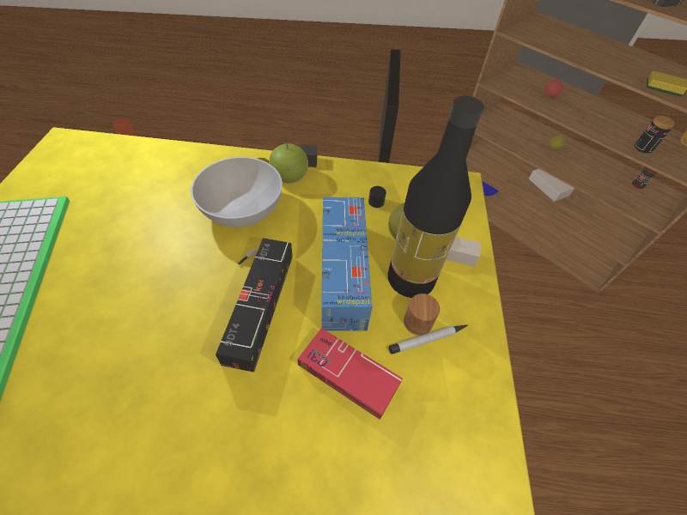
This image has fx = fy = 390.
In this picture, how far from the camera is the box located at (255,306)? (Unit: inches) approx. 21.0 in
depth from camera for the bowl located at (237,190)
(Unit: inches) approx. 27.9 in
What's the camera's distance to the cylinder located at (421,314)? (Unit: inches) approx. 20.8 in
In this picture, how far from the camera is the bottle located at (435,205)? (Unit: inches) approx. 17.5 in
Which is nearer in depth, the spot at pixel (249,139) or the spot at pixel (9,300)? the spot at pixel (9,300)
